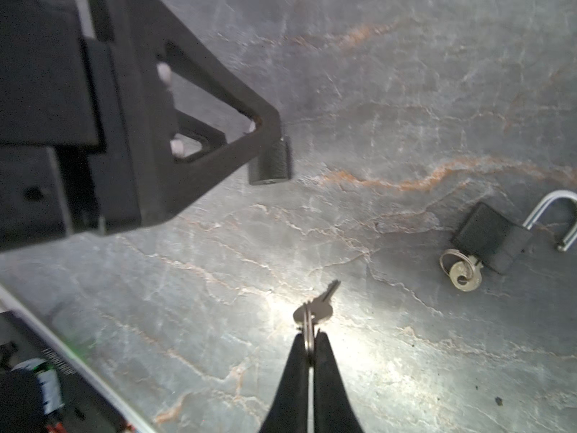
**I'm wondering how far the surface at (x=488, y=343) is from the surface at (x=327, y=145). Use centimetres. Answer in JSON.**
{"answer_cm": 15.9}

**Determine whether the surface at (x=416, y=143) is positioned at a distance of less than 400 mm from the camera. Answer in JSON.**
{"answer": true}

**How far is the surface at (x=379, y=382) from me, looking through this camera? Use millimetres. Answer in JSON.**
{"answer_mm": 162}

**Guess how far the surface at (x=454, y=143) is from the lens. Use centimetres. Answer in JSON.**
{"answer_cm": 14.9}

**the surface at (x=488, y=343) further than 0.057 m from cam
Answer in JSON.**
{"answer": true}

